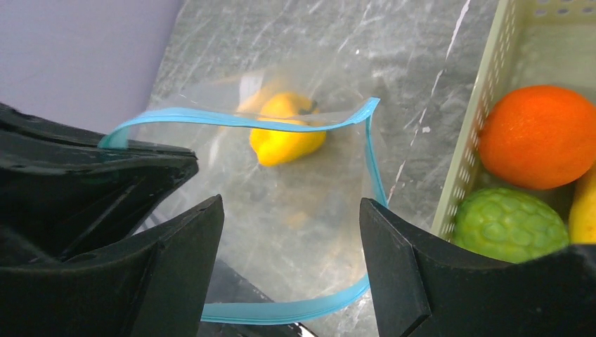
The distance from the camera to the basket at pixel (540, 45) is two hundred sixty-seven millimetres.
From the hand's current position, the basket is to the right.
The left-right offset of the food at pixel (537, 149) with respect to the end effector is one hundred sixty-two millimetres right.
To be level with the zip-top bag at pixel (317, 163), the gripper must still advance one hundred sixty-two millimetres.
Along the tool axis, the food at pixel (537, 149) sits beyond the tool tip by fifty-eight millimetres.
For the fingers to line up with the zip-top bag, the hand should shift twenty-two millimetres right.
